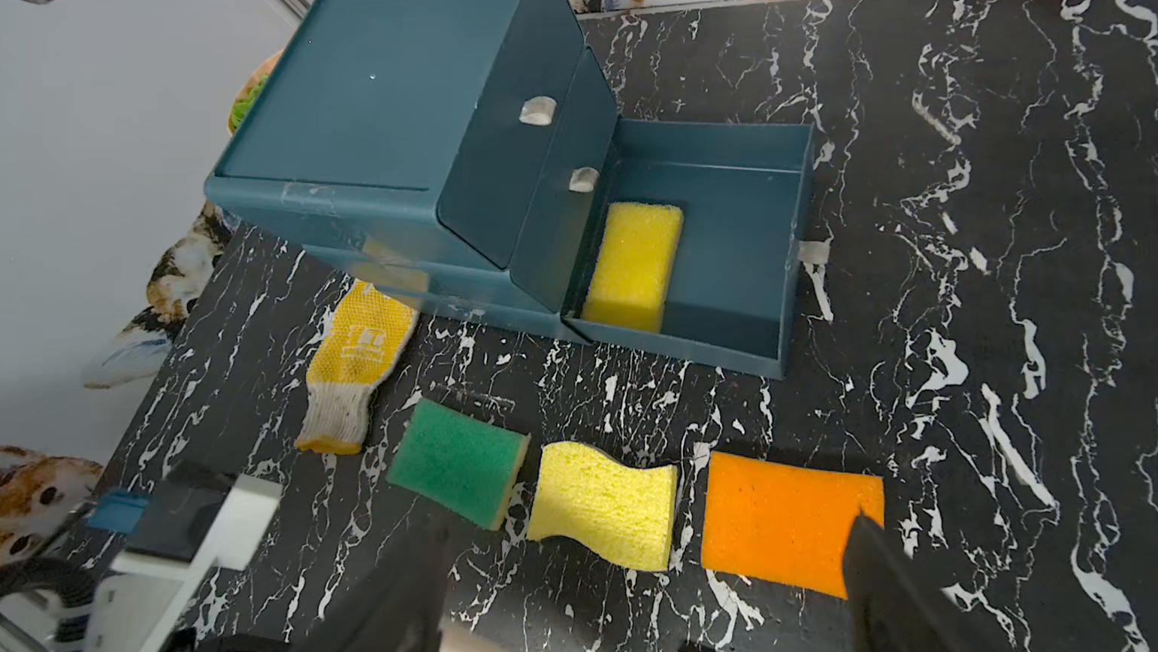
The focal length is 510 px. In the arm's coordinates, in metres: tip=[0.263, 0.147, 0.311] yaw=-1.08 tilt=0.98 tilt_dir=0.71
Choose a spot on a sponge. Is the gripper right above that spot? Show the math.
Sponge: at (636, 258)
Where the gripper would land: (784, 543)
Offset right in the picture ≈ -0.104 m
Offset up in the picture ≈ 0.209 m
Picture right, in the arm's axes = (cos(yaw), sin(yaw)) = (cos(-1.08), sin(-1.08)) = (0.471, -0.882)
Picture up, in the arm's axes = (-sin(yaw), cos(yaw)) = (0.882, 0.471)
Move = offset right × picture right + offset up × picture up = -0.104 × (0.471, -0.882) + 0.209 × (0.882, 0.471) = (0.135, 0.190) m
Target = tip + move = (0.263, 0.147) + (0.135, 0.190) = (0.398, 0.337) m
Distance to move = √(0.135² + 0.190²) = 0.233 m
Lined up (within 0.02 m)? 0.233 ≥ 0.02, so no
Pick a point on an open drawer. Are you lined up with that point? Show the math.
Open drawer: at (735, 252)
Where the gripper would land: (784, 543)
Offset right in the picture ≈ -0.018 m
Offset up in the picture ≈ 0.212 m
Picture right, in the arm's axes = (cos(yaw), sin(yaw)) = (cos(-1.08), sin(-1.08)) = (0.471, -0.882)
Picture up, in the arm's axes = (-sin(yaw), cos(yaw)) = (0.882, 0.471)
Move = offset right × picture right + offset up × picture up = -0.018 × (0.471, -0.882) + 0.212 × (0.882, 0.471) = (0.179, 0.116) m
Target = tip + move = (0.263, 0.147) + (0.179, 0.116) = (0.442, 0.263) m
Distance to move = √(0.179² + 0.116²) = 0.213 m
Lined up (within 0.02 m)? 0.213 ≥ 0.02, so no
